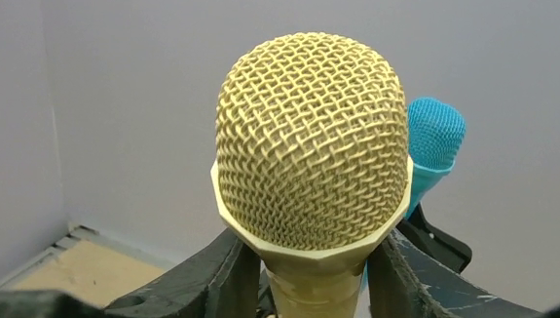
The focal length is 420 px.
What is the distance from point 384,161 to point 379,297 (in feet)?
0.128

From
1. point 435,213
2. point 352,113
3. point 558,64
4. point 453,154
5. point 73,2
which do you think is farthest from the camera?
point 73,2

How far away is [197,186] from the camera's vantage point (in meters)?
0.633

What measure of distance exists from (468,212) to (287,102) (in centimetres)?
45.7

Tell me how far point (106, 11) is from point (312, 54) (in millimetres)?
563

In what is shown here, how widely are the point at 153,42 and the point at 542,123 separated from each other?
1.565 feet

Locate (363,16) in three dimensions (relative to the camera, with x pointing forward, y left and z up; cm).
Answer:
(45.3, -9.1, 15.3)

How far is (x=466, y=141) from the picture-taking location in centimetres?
45.5

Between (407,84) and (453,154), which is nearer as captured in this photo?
(453,154)

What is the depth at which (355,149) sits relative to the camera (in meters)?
0.086

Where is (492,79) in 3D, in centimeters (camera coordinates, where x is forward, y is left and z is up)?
(42.3, -22.1, 8.3)

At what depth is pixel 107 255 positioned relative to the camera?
69.5 cm

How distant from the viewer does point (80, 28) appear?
607 millimetres

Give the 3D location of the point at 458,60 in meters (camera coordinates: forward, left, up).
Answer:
(0.430, -0.187, 0.103)

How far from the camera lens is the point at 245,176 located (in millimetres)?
92

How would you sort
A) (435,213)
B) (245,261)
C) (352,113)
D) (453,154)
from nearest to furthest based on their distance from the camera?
(352,113) < (245,261) < (453,154) < (435,213)

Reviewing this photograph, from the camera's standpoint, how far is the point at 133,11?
563 millimetres

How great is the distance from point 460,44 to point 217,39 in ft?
0.932

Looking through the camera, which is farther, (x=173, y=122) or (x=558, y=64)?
(x=173, y=122)

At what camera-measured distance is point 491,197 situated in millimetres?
465

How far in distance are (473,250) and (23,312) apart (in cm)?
53.6

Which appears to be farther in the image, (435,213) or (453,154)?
(435,213)

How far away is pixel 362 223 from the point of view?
9.4 centimetres
